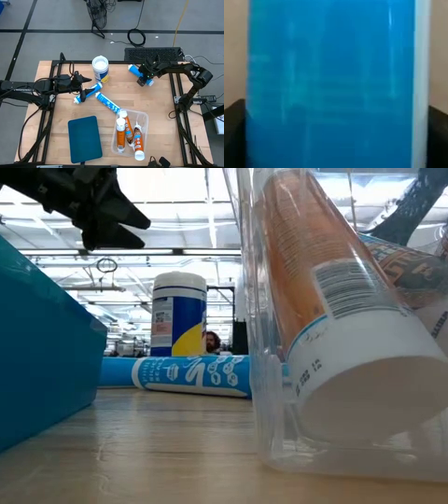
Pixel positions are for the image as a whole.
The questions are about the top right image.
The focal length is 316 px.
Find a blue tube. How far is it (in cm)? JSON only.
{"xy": [338, 41], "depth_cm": 6.9}
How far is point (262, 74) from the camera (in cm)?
7.5
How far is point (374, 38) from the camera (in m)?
0.069
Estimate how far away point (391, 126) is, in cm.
7.0
